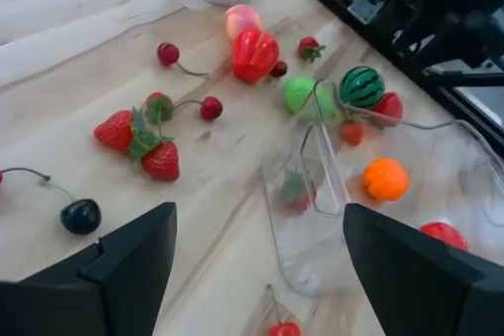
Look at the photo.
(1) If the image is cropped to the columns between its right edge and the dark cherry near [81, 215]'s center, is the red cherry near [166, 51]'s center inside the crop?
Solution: yes
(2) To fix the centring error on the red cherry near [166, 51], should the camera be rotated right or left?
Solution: left
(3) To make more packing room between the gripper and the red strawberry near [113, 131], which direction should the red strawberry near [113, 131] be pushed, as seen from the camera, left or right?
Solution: left
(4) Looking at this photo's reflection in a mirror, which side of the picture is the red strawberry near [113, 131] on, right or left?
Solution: right
